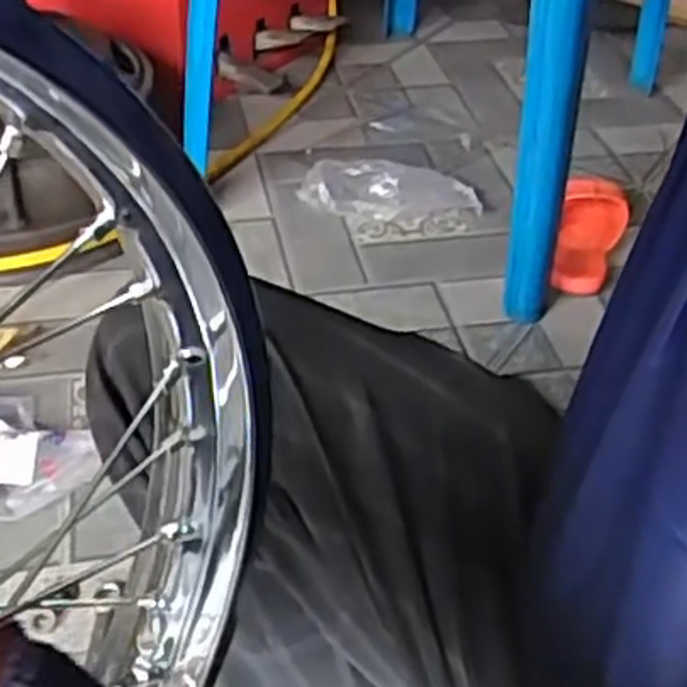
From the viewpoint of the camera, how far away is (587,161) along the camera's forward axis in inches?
58.60

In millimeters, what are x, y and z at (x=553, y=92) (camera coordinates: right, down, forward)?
(215, -257, 1018)

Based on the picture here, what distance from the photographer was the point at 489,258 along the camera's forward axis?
50.31 inches

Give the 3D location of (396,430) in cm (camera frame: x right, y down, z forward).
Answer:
(2.8, 4.5, 53.3)

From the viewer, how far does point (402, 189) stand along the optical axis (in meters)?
1.32

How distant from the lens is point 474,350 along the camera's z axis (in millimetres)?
1152

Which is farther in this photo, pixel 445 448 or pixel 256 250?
pixel 256 250

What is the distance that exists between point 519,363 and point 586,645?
0.78m

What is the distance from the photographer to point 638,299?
12.42 inches

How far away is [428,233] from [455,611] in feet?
2.84

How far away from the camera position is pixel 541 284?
1169 millimetres

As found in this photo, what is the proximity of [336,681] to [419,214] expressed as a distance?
2.789 ft

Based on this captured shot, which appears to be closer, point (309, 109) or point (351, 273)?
point (351, 273)

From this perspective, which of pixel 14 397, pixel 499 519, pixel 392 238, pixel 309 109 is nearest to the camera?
pixel 499 519

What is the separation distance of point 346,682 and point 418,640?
0.261ft

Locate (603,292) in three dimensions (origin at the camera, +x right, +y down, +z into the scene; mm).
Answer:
(316, -62, 1227)

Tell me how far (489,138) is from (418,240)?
0.29 m

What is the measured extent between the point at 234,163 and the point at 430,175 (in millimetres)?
287

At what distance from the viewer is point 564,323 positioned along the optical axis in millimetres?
1191

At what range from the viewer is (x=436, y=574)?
1.677 ft

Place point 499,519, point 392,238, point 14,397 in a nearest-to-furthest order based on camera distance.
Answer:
point 499,519 → point 14,397 → point 392,238

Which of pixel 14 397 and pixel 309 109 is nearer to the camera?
pixel 14 397

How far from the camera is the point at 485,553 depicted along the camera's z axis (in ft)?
1.71
